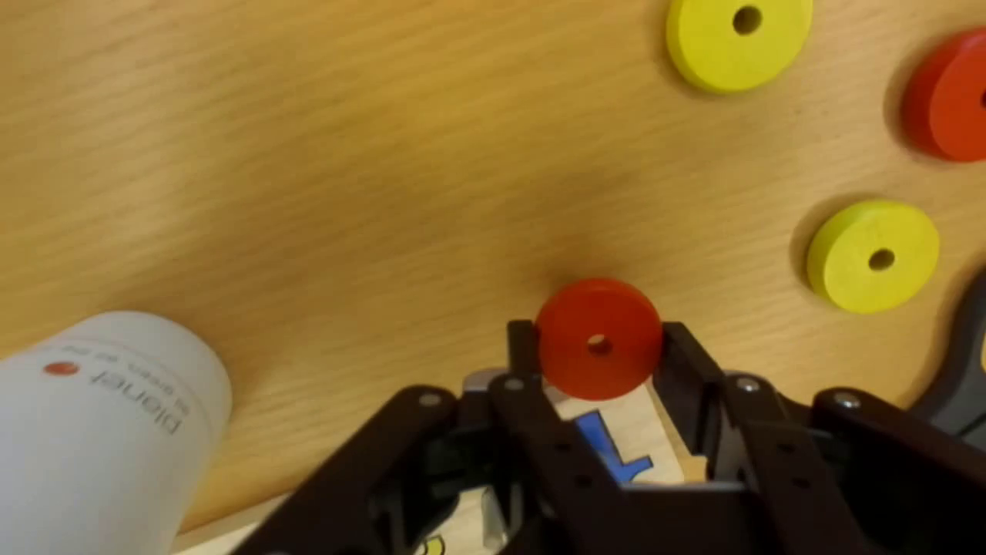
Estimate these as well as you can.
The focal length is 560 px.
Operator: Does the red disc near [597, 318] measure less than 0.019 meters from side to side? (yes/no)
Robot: No
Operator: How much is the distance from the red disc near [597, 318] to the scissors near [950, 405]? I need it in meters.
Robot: 0.146 meters
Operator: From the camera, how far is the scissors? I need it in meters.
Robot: 0.200 meters
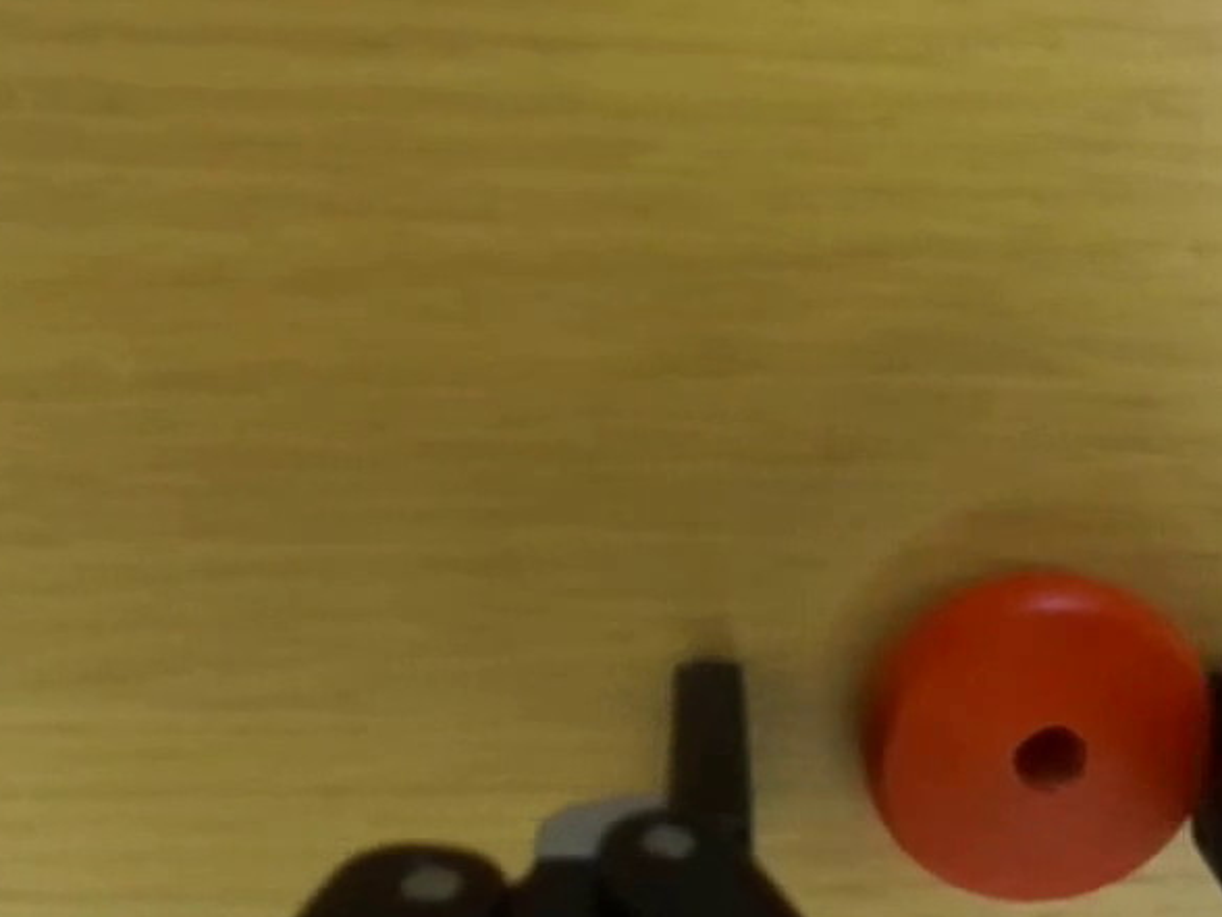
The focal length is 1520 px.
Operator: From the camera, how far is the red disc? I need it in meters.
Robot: 0.159 meters
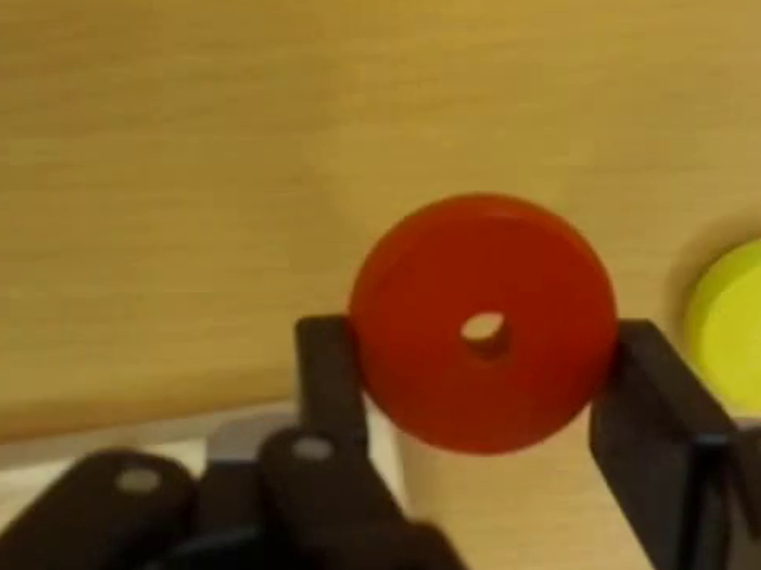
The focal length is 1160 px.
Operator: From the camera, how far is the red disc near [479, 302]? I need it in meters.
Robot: 0.154 meters
